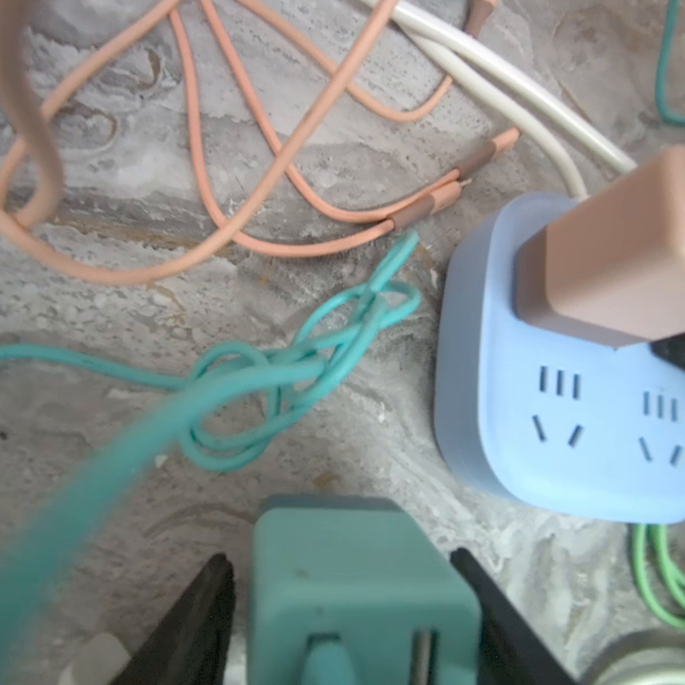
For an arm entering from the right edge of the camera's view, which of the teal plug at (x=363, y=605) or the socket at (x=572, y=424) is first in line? The socket
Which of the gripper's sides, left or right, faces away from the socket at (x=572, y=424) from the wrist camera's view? Left
